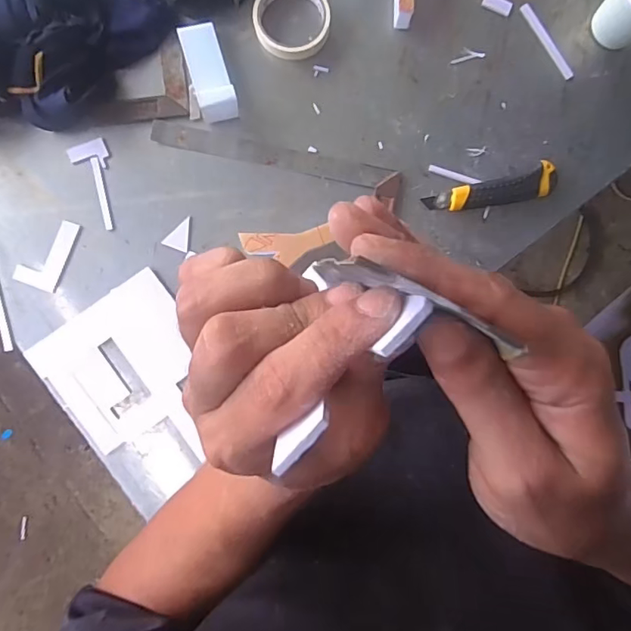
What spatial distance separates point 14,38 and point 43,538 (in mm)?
1323

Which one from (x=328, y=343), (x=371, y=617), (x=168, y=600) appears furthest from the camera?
(x=168, y=600)

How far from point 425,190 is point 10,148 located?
0.494 m

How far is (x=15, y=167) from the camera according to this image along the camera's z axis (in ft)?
2.004

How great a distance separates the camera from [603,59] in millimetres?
601

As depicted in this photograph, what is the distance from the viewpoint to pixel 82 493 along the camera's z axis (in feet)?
4.815

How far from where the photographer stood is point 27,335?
629 millimetres

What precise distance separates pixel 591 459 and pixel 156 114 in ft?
1.950

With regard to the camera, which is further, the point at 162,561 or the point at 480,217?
the point at 480,217

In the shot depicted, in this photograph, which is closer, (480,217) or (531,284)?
(480,217)

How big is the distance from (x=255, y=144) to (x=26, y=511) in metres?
1.288

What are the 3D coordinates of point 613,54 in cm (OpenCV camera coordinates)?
(39.1, -34.4, 60.3)

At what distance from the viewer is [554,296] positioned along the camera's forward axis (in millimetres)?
1396

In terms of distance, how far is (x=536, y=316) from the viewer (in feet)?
0.504

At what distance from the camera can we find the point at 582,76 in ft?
1.969

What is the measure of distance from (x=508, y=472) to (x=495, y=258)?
499 mm

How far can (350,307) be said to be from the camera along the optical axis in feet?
0.519

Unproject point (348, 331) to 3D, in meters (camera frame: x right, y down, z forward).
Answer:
(0.011, 0.003, 0.154)

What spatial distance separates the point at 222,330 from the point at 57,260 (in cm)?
53.6

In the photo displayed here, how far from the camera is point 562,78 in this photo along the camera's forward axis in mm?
599

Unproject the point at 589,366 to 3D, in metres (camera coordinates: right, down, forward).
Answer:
(0.087, 0.014, 0.160)

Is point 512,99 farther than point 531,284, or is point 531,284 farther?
point 531,284

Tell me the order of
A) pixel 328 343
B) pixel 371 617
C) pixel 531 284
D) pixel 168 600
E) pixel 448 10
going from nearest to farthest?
pixel 328 343
pixel 371 617
pixel 168 600
pixel 448 10
pixel 531 284
